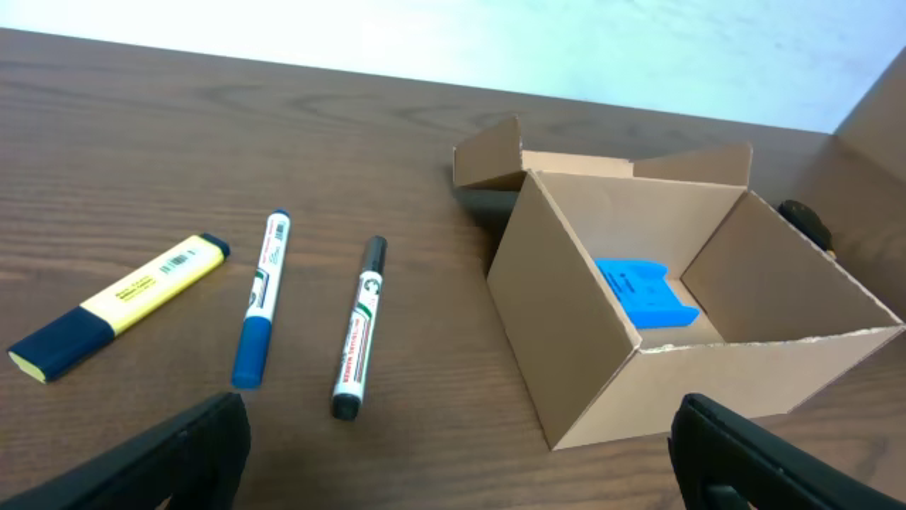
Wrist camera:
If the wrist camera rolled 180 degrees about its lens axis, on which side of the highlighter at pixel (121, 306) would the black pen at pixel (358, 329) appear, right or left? left
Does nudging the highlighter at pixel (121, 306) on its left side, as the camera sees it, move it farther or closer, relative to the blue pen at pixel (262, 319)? closer
